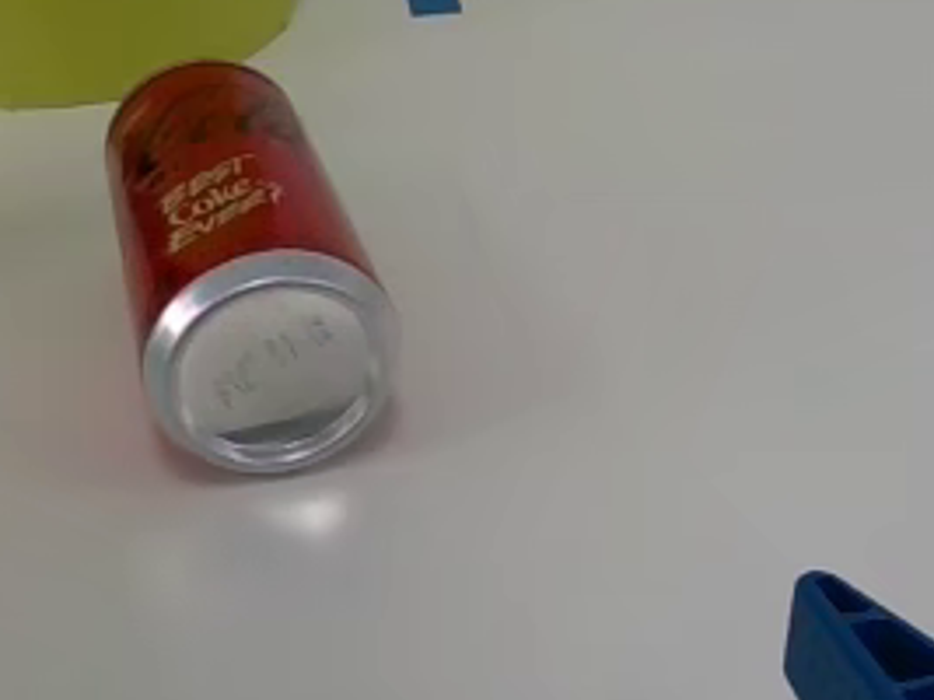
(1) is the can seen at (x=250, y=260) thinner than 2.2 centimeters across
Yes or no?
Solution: No
